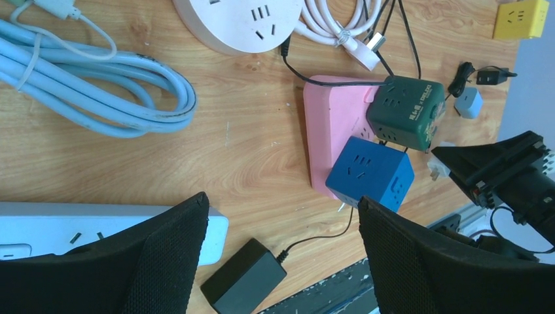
Q1. lateral offset of the black adapter @ [251, 274] from the gripper fingers in cm? Round it. Count right as positive.
A1. -3

Q2. Which way is the white power strip @ [41, 226], left or right of the gripper jaws?
A2. left

Q3. How far back from the lens is the black adapter @ [251, 274] in cm? Round it.
A3. 27

